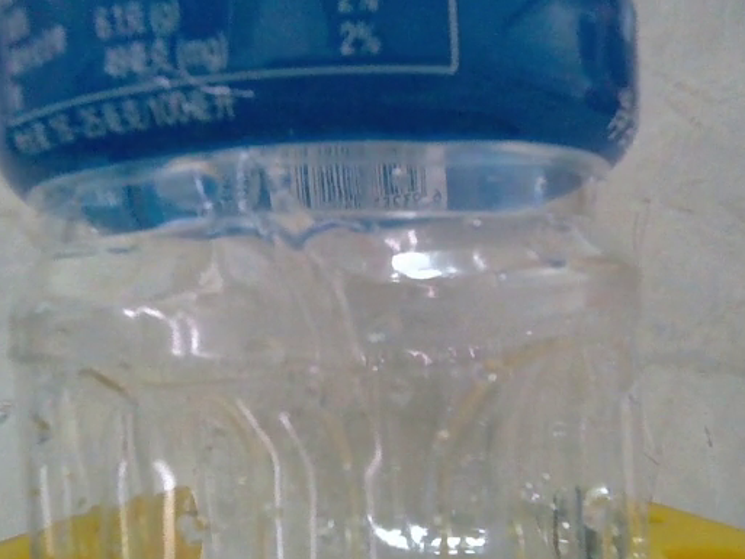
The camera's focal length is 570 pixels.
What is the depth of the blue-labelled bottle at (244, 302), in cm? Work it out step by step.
Physical size: about 16.4 cm
Endpoints: (18, 309), (637, 292)
Size in the image = sqrt((637 - 18)^2 + (309 - 292)^2) = 619 px
Distance = focal length * physical size / size in the image = 570 * 16.4 / 619 = 15.1 cm
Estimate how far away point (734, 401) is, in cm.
13.8
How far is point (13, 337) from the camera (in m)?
0.15
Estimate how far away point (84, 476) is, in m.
0.15
